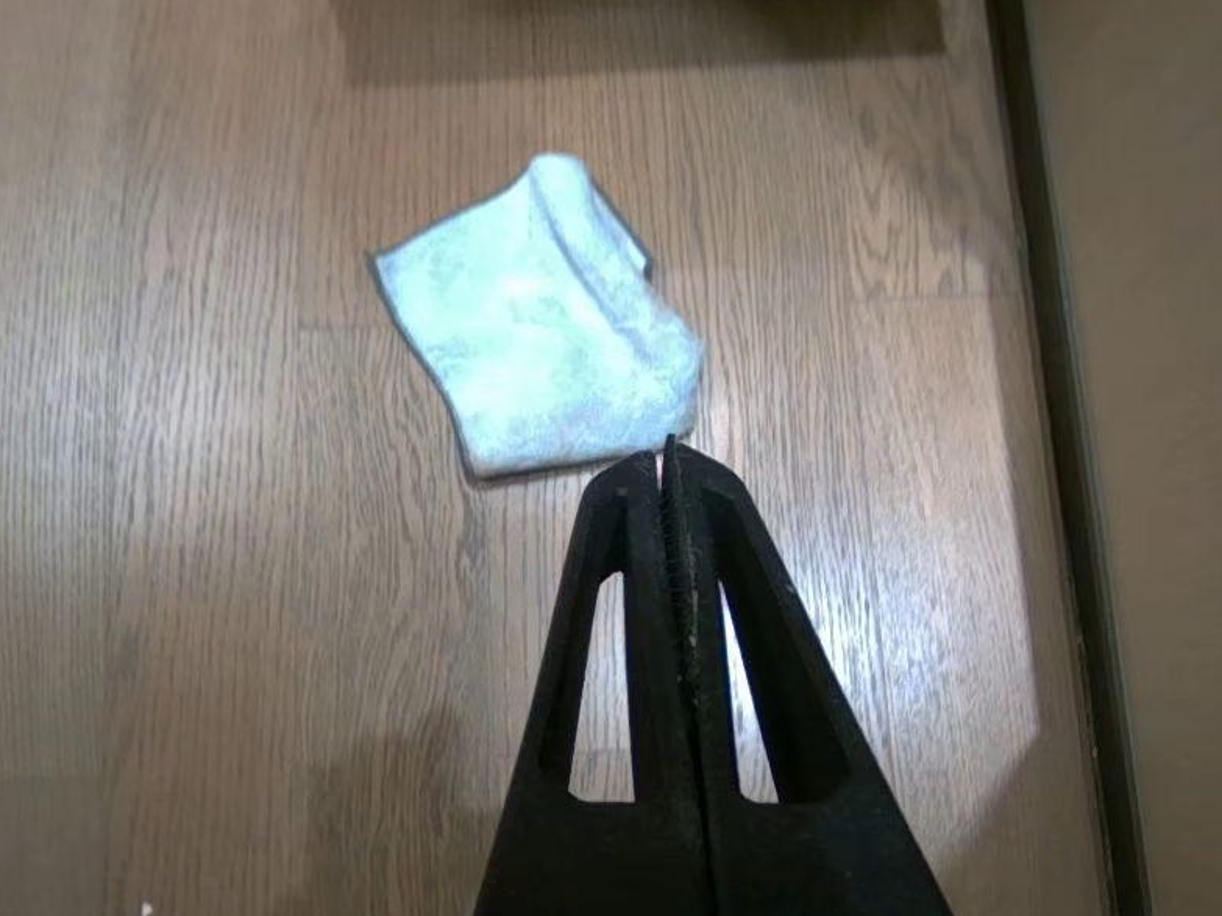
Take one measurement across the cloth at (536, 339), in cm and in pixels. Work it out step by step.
Physical size ≈ 15.6 cm
Edge pixels: (443, 395), (647, 274)
Size in the image = √((647 − 443)² + (395 − 274)²) = 237 px
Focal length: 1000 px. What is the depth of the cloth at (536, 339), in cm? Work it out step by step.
Depth = focal length × physical size ÷ size in the image = 1000 × 15.6 ÷ 237 = 65.8 cm
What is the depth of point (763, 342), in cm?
68.1
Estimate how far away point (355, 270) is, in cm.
69.7
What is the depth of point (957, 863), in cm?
61.7
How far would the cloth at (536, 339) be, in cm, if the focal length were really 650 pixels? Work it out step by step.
Depth = focal length × physical size ÷ size in the image = 650 × 15.6 ÷ 237 = 42.8 cm
